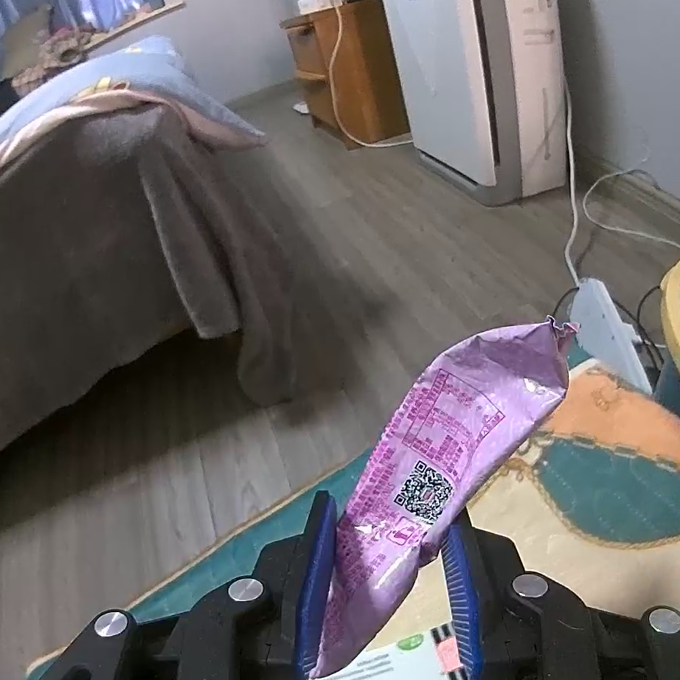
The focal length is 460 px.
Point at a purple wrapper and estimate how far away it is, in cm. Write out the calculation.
Position in the image: (485, 394)
Opposite edges: (374, 449), (457, 514)
Span in the image = sqrt((457 - 374)^2 + (514 - 449)^2) = 105 px
Actual span ≈ 2.5 cm
Depth = focal length * actual span / span in the image = 460 * 2.5 / 105 = 11.0 cm
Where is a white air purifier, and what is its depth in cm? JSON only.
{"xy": [469, 8], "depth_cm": 59.1}
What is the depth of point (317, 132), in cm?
154.4
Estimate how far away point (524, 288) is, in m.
0.724
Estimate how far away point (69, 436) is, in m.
0.703
